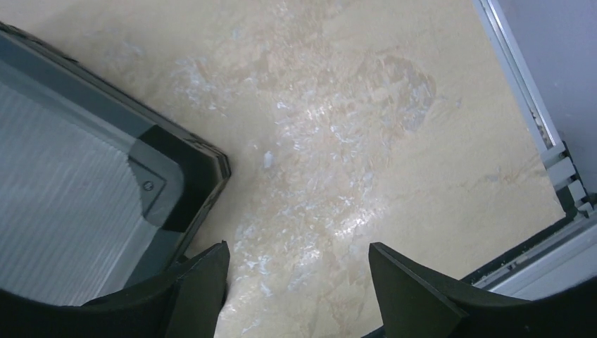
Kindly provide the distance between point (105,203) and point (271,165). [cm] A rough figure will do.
About 14 centimeters.
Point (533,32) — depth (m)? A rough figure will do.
About 0.31 meters.
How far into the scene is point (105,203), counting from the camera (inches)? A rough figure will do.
About 7 inches.
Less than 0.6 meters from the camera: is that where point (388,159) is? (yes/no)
Yes.
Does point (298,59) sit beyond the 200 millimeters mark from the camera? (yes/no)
Yes.
